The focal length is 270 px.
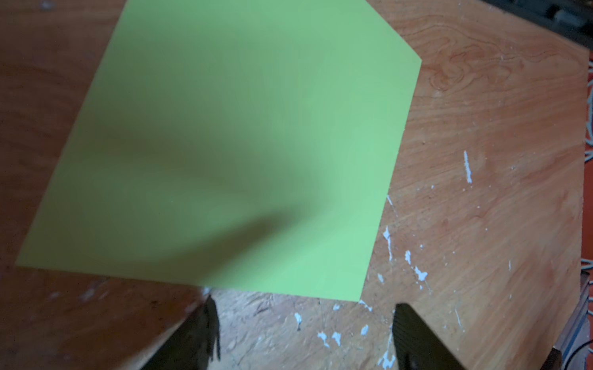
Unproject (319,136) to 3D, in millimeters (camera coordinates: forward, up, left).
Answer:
(128, 22, -11)

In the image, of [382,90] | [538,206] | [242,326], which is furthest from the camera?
[538,206]

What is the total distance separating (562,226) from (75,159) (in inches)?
21.23

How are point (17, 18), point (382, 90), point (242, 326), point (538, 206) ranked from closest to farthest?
point (17, 18) → point (242, 326) → point (382, 90) → point (538, 206)

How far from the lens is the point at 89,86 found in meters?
0.08

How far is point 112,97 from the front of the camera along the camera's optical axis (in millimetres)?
82

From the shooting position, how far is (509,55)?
0.783 ft

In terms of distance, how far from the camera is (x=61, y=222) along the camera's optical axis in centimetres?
7.8

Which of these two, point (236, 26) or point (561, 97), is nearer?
point (236, 26)

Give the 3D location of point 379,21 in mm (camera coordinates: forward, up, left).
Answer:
(143, 86, -47)

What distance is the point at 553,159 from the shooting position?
0.33m

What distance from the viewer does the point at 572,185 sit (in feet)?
1.30

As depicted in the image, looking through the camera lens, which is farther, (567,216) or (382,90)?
(567,216)

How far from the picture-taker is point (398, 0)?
0.492 ft

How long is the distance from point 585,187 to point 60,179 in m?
0.73

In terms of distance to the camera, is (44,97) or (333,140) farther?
(333,140)

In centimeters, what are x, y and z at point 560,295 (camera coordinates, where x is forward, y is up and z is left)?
(40.0, -15.3, -39.2)

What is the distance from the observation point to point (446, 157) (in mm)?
195

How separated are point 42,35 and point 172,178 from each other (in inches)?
1.97

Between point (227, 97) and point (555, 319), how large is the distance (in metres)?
0.54

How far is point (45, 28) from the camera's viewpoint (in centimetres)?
7.2

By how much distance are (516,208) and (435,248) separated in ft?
0.51

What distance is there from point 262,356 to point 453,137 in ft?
0.61
